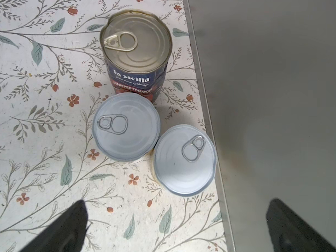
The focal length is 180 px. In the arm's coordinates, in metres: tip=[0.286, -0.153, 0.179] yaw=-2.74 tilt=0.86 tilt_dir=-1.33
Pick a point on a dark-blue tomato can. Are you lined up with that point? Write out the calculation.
Dark-blue tomato can: at (136, 54)
Where the gripper would land, going straight down: (152, 194)
Error right in the picture ≈ -0.030 m
Error up in the picture ≈ 0.128 m
Picture right, in the arm's axes = (cos(yaw), sin(yaw)) = (cos(-2.74), sin(-2.74)) = (-0.920, -0.391)
Picture up, in the arm's axes = (-sin(yaw), cos(yaw)) = (0.391, -0.920)
Move = error right × picture right + error up × picture up = -0.030 × (-0.920, -0.391) + 0.128 × (0.391, -0.920) = (0.078, -0.106) m
Goal = tip + move = (0.286, -0.153) + (0.078, -0.106) = (0.364, -0.259) m
Distance to move = √(0.078² + (-0.106)²) = 0.132 m
Lined up (within 0.02 m)? 0.132 ≥ 0.02, so no
